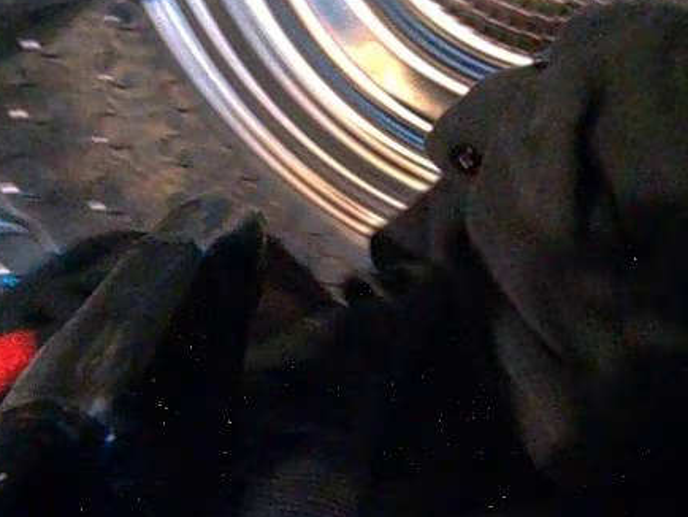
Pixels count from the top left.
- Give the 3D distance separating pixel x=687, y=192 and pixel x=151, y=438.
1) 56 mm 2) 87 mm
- 2
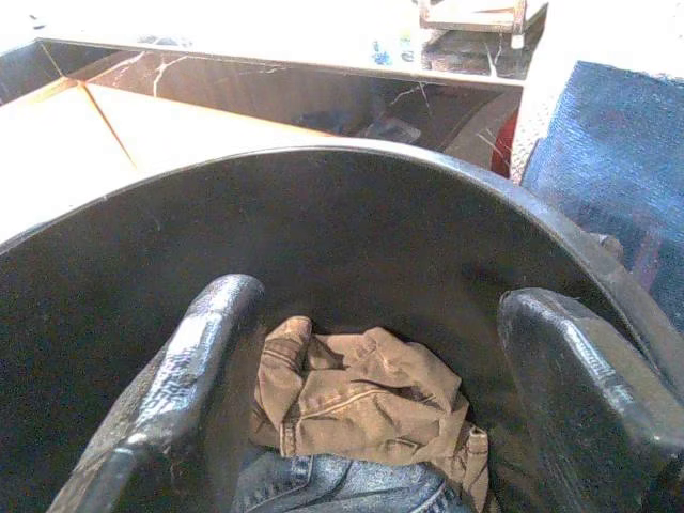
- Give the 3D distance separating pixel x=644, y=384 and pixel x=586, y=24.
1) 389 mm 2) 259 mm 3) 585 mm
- 2
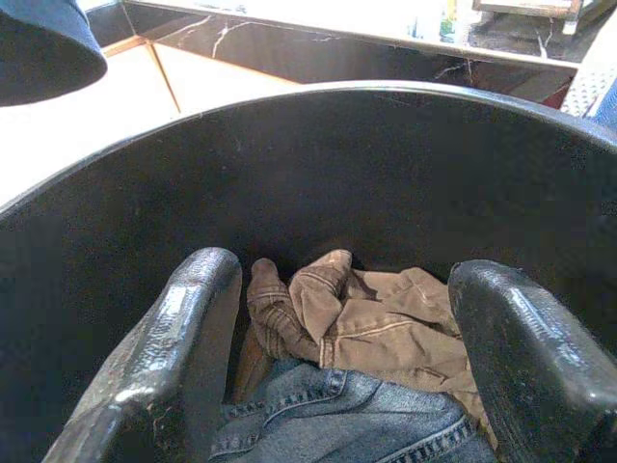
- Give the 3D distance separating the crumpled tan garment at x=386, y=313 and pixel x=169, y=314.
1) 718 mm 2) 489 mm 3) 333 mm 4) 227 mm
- 4
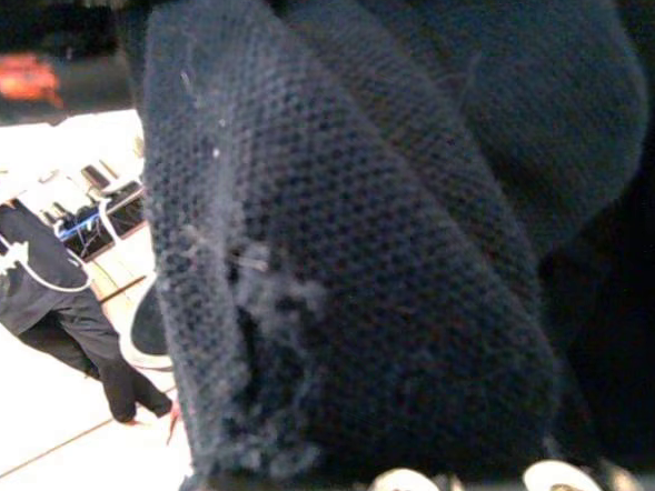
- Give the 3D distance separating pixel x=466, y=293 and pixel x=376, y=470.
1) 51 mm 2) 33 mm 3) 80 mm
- 2
